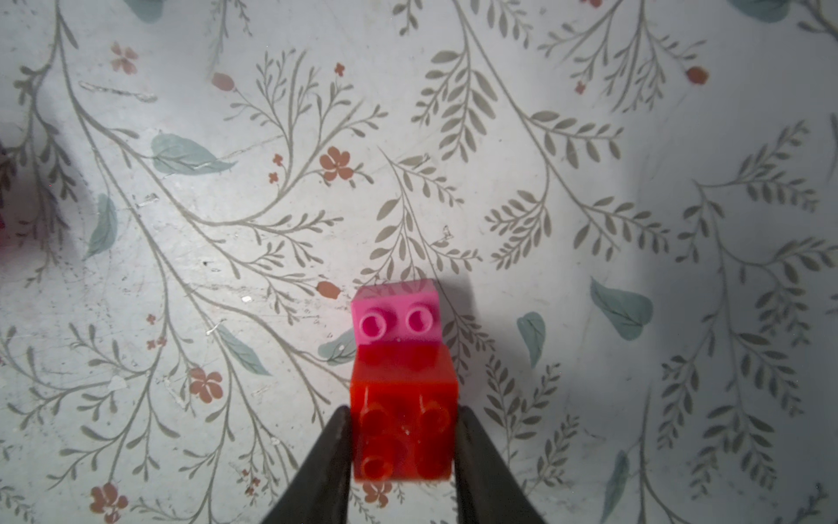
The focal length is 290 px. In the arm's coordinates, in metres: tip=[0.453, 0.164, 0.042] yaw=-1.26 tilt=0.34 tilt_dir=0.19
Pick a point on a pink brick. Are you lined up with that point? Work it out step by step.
Pink brick: at (394, 310)
Spot straight below the gripper: (407, 424)
Error right in the image: about -0.004 m
Error up in the image: about 0.032 m
Image right, in the arm's axes = (cos(yaw), sin(yaw)) = (cos(-1.26), sin(-1.26)) = (0.306, -0.952)
Image up, in the arm's axes = (-sin(yaw), cos(yaw)) = (0.952, 0.306)
Move = error right * image right + error up * image up = -0.004 * (0.306, -0.952) + 0.032 * (0.952, 0.306) = (0.029, 0.014) m
Target = tip + move = (0.453, 0.164) + (0.029, 0.014) = (0.482, 0.178) m
Distance to move = sqrt(0.029^2 + 0.014^2) = 0.032 m
Lined up (within 0.02 m)? 0.032 >= 0.02, so no
